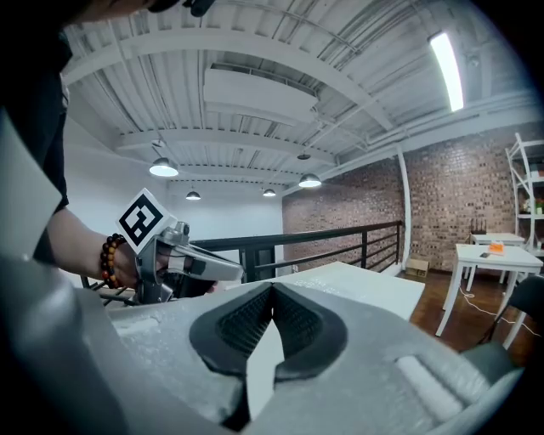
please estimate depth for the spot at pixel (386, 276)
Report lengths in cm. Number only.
51.1

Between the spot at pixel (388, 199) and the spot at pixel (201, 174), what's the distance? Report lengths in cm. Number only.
481.5

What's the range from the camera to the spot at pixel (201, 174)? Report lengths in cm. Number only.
341.0

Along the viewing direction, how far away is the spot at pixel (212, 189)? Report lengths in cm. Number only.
477.6

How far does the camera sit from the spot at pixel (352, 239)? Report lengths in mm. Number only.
2962

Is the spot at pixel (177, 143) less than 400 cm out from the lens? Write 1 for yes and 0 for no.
1

